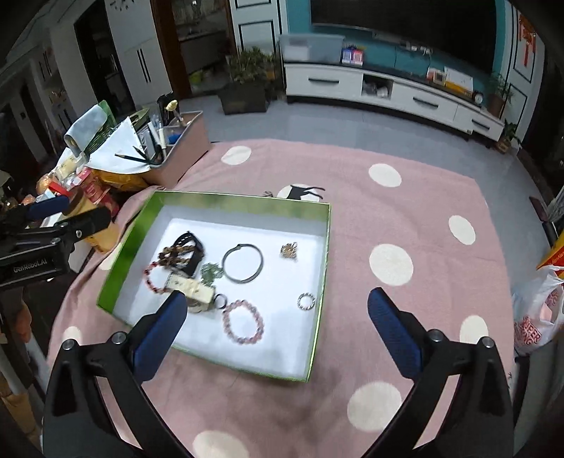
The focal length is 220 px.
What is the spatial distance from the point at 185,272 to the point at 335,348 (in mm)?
219

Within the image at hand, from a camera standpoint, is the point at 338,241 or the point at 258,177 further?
the point at 258,177

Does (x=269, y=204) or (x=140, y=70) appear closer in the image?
(x=269, y=204)

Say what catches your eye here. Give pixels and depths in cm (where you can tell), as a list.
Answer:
- pink dotted cloth (405,211): 34.0 cm
- small ring (306,301)
- cream watch (192,289): 22.9 cm
- plastic bag (539,317)
- gold charm (289,250): 30.8 cm
- silver bangle (243,262)

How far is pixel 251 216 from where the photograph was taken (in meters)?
0.314

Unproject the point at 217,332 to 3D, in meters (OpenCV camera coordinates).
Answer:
(-0.079, 0.134, 0.249)

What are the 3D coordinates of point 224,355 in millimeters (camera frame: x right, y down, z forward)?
(-68, 158, 231)

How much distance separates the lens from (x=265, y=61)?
1.422 metres

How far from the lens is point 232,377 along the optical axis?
215 mm

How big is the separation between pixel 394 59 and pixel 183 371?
2207mm

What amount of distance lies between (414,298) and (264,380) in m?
0.227

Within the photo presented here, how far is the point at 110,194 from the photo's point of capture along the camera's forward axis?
380 millimetres

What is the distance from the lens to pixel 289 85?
146.0 centimetres

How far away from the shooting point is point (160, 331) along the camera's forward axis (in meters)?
0.078

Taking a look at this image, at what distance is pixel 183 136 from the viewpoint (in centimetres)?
39.8

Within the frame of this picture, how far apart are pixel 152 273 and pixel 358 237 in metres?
0.332

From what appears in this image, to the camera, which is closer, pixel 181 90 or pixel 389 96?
pixel 389 96

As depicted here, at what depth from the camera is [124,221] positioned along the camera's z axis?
36.4 centimetres
